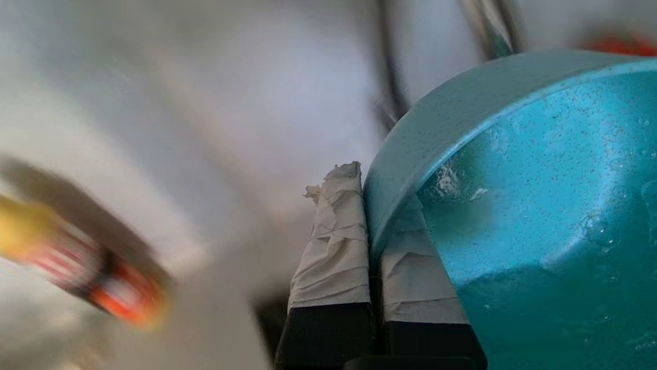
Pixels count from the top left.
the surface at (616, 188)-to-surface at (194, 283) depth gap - 318 mm
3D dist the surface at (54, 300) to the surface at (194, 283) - 171 mm
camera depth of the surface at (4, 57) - 311 mm
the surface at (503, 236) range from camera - 175 mm
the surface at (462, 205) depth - 166 mm
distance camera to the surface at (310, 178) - 524 mm
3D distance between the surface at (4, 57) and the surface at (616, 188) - 432 mm
